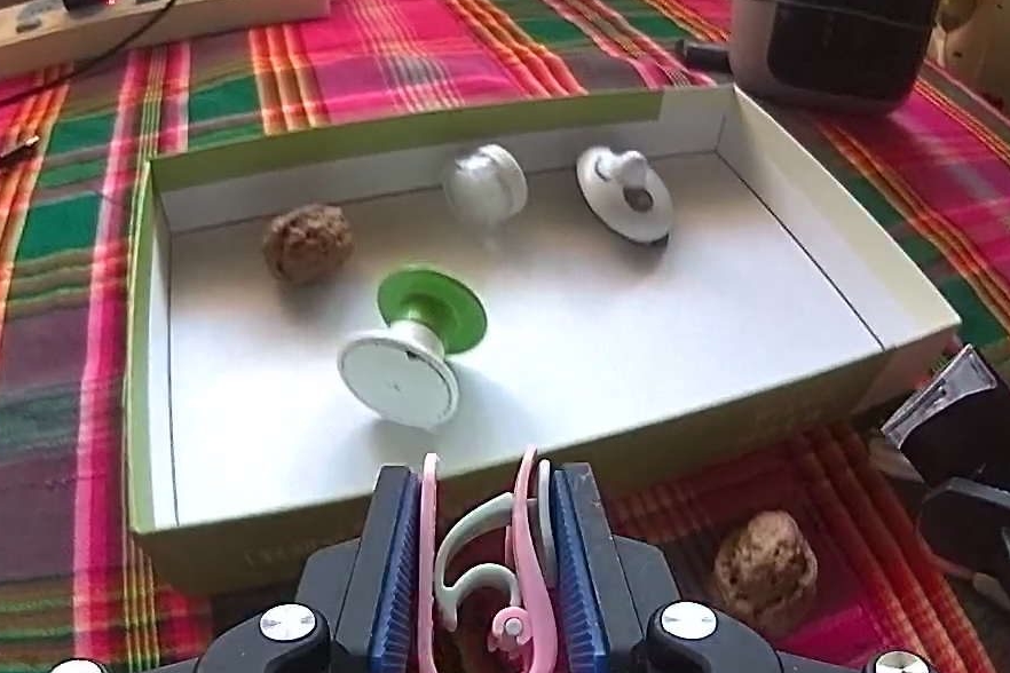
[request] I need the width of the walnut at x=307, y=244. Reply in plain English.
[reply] The breadth of the walnut at x=307, y=244 is about 2.9 centimetres.
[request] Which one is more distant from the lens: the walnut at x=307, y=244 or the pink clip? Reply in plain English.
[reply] Comparing the pink clip and the walnut at x=307, y=244, the more distant object is the walnut.
